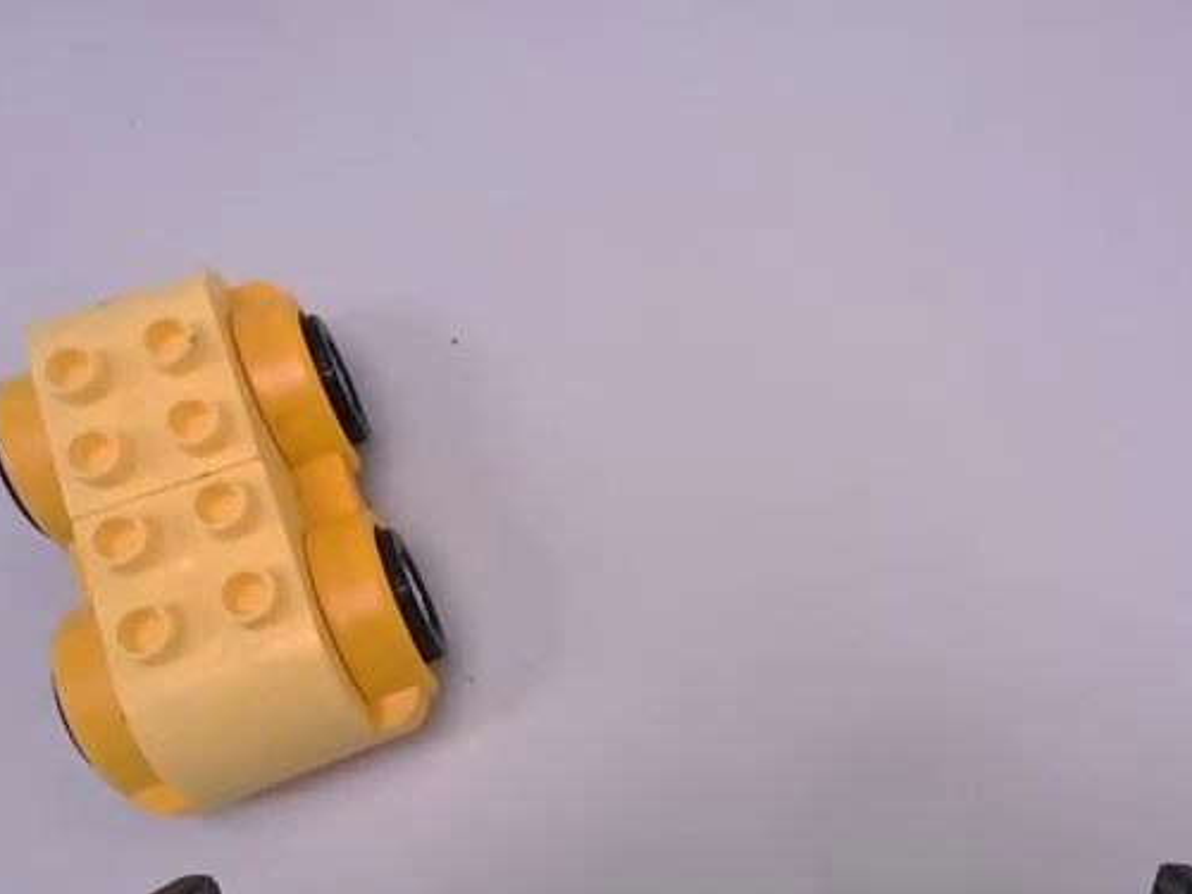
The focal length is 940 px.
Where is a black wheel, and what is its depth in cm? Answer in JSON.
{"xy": [411, 597], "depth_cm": 16.0}
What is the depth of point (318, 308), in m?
0.203
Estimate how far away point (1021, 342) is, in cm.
21.3
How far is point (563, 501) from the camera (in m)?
0.195
